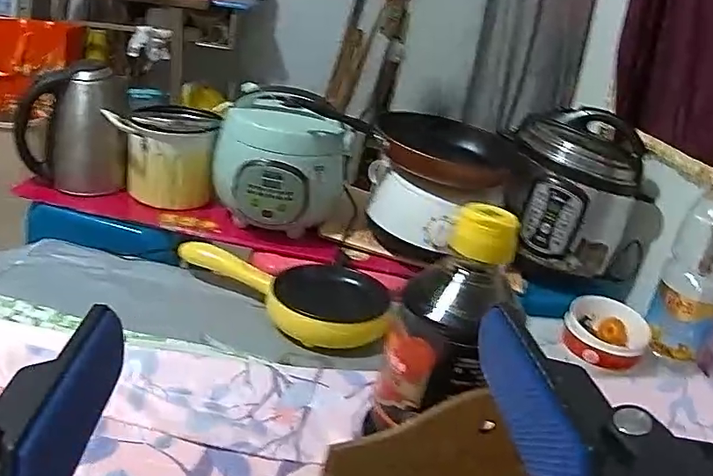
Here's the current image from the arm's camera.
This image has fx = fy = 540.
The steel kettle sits 87.9 centimetres from the camera.
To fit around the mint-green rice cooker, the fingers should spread 20.8 centimetres.
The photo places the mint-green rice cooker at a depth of 80.8 centimetres.
